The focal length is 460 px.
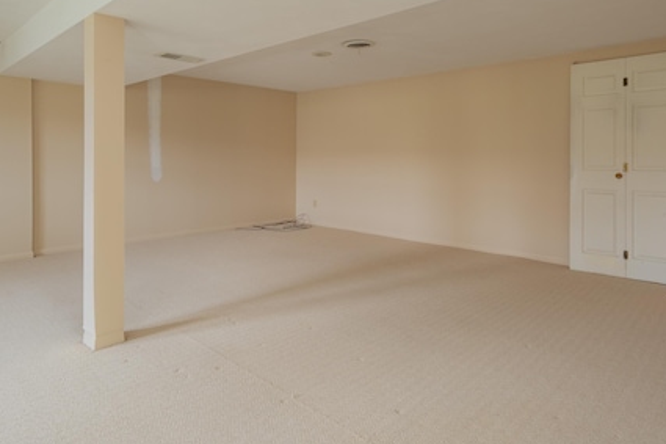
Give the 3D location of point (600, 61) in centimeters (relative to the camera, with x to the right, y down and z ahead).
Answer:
(282, -169, 477)

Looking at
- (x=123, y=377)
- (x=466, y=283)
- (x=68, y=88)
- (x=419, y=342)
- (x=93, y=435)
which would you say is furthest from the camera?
(x=68, y=88)

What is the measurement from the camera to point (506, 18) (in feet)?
12.3

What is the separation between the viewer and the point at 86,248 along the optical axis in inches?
120

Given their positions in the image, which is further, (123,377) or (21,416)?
(123,377)

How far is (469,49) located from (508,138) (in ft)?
4.53

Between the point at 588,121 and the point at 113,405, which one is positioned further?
the point at 588,121

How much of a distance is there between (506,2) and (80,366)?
3.78m

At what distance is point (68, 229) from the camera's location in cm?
592

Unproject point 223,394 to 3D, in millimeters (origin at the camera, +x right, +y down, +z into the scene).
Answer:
(-569, 883, 2444)

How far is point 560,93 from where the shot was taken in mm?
5190

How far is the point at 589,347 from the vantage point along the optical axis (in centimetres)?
305

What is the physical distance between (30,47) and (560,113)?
5.42 metres

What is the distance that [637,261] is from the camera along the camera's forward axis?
4694 millimetres

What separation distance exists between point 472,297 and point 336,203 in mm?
4136

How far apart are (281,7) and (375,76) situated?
158 inches

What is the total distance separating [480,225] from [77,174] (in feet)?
17.4

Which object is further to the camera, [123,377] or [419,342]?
[419,342]

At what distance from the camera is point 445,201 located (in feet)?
21.1

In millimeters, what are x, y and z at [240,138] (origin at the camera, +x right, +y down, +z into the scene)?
(-1546, -1403, 7547)

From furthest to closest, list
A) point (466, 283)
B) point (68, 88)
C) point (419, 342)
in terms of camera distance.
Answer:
1. point (68, 88)
2. point (466, 283)
3. point (419, 342)

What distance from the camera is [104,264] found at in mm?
3029

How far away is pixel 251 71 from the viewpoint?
6163mm
